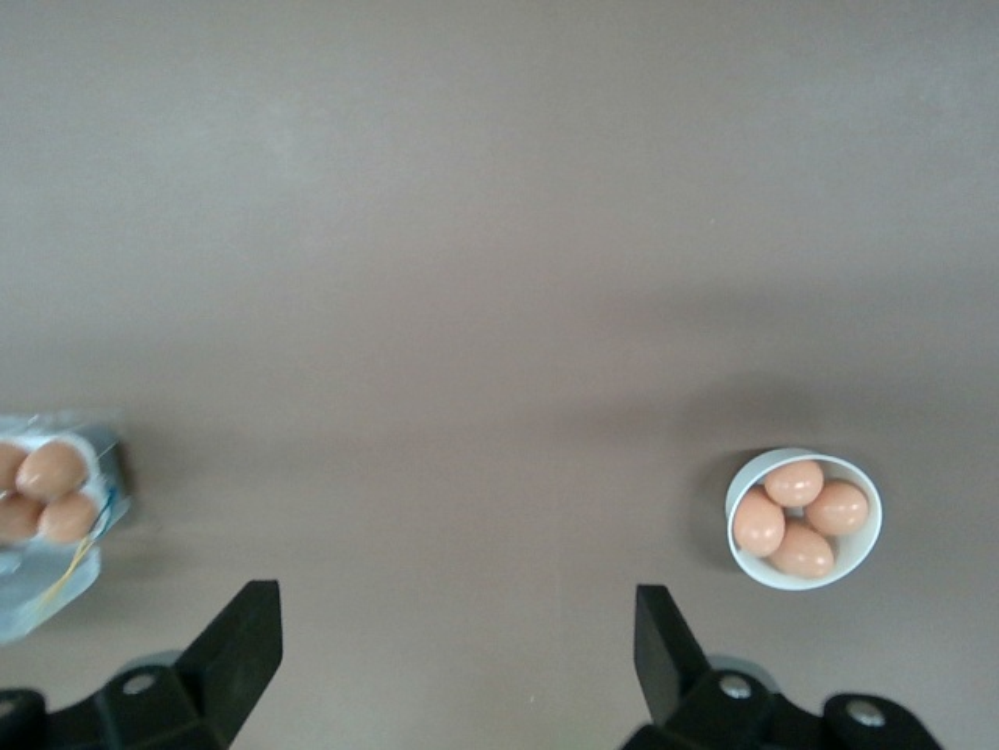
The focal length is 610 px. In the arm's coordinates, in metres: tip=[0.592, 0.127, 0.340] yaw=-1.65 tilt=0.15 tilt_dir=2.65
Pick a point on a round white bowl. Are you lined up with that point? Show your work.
Round white bowl: pixel (804, 517)
Where the gripper would land: (509, 347)
Offset right in the image ≈ 0.244 m
Offset up in the image ≈ -0.141 m
Image right, in the arm's axes = (cos(yaw), sin(yaw)) = (cos(-1.65), sin(-1.65)) = (-0.079, -0.997)
Image up, in the arm's axes = (-sin(yaw), cos(yaw)) = (0.997, -0.079)
Move = offset right × image right + offset up × image up = 0.244 × (-0.079, -0.997) + (-0.141) × (0.997, -0.079) = (-0.160, -0.232) m
Goal = tip + move = (0.592, 0.127) + (-0.160, -0.232) = (0.432, -0.105) m
Distance to move = √((-0.160)² + (-0.232)²) = 0.282 m
Lined up (within 0.02 m)? 0.282 ≥ 0.02, so no
